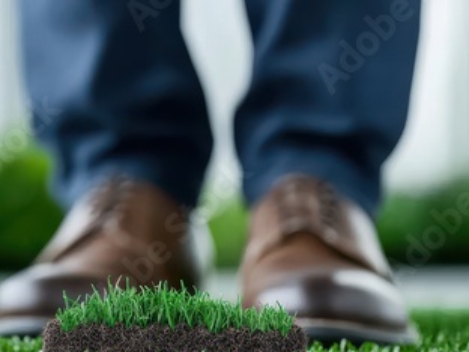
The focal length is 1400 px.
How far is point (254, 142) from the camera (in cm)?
96.4
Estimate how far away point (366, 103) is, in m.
0.915
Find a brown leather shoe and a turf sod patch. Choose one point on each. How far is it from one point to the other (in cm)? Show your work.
Brown leather shoe: at (99, 254), depth ≈ 89.4 cm
Turf sod patch: at (169, 328), depth ≈ 72.0 cm
Gap across the image ≈ 5.9 cm
Depth gap = 89.4 - 72.0 = 17.4 cm
Straight-line distance = √(gap across the image² + depth gap²) = √(5.9² + 17.4²) = 18.4 cm
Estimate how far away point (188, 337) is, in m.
0.719
